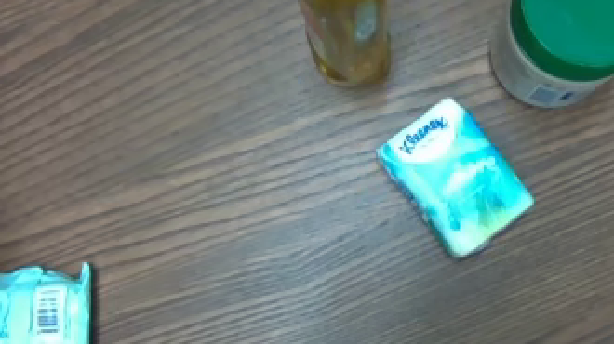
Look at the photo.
depth reading for pixel (590, 229) ... 13.0 inches
pixel (38, 90) range from camera ... 15.0 inches
camera-to-pixel (512, 257) distance ... 13.1 inches
pixel (393, 222) camera distance ... 13.6 inches
estimated 3D distance, pixel (590, 229) to pixel (393, 222) ... 4.4 inches
estimated 3D distance, pixel (512, 257) to pixel (86, 185) ... 10.0 inches
pixel (17, 285) z-depth ... 13.8 inches
